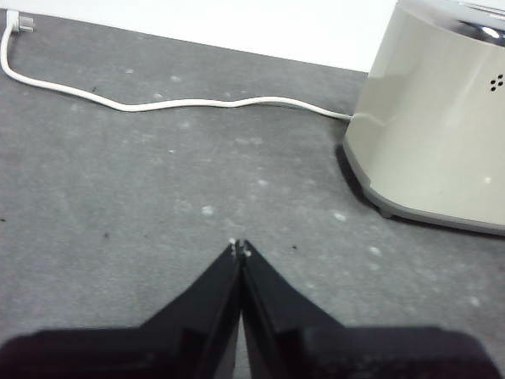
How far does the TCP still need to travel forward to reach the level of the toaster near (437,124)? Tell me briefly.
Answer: 184 millimeters along the approach axis.
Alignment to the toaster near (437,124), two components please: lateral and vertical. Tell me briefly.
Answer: Adjust 155 millimeters right and 3 millimeters up.
